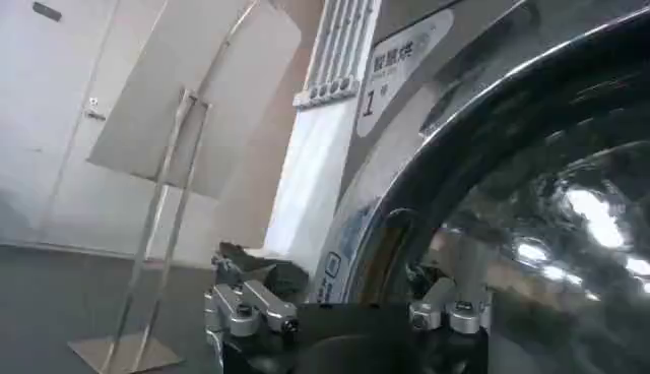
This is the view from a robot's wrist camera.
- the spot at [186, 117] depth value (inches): 53.3
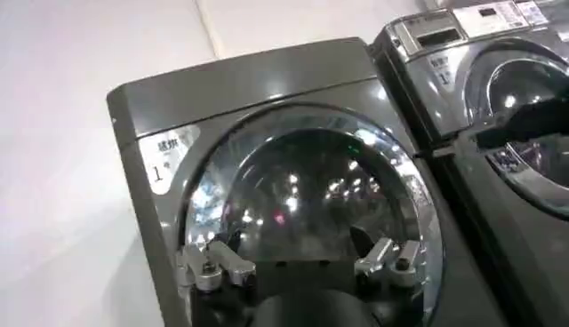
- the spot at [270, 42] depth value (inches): 61.7
